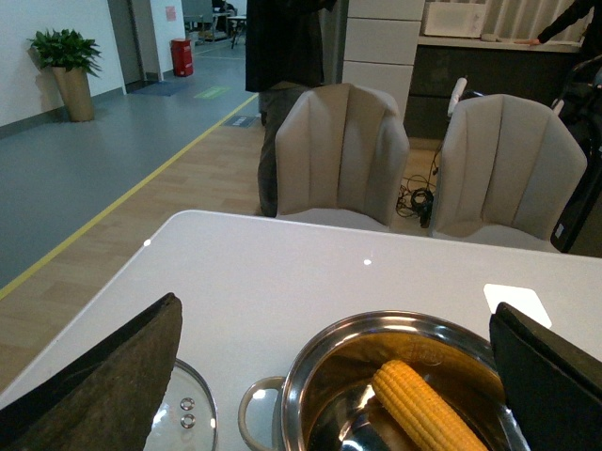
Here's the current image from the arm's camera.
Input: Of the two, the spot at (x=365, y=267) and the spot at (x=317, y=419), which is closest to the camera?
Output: The spot at (x=317, y=419)
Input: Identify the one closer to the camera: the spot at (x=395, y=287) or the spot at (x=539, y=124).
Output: The spot at (x=395, y=287)
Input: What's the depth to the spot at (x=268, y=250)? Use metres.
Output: ~0.746m
